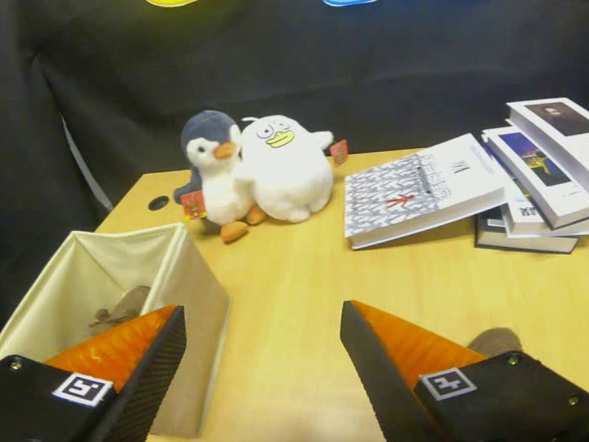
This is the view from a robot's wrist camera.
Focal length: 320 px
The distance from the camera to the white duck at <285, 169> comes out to 20 in.
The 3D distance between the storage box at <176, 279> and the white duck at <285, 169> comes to 11 in.
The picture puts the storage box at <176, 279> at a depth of 12 in.
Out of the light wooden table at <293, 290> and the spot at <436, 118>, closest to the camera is the light wooden table at <293, 290>.
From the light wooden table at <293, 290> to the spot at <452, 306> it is 9 in.
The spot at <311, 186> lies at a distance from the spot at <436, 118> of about 13 in.
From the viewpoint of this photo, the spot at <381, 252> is 18 in away.
